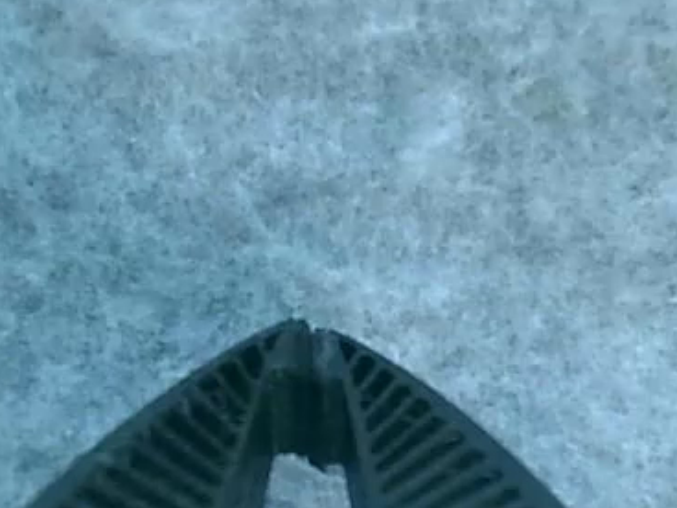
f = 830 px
I'm wondering how far the grey worktop at (490, 24) is from point (118, 219). -> 2.7 inches
Depth estimate for the grey worktop at (490, 24), please. -> 5.2 inches
how far is point (530, 76) from point (379, 475) in real life -> 2.8 inches
Please tell me the depth of point (473, 299) as seen from the camera. -> 5.2 inches
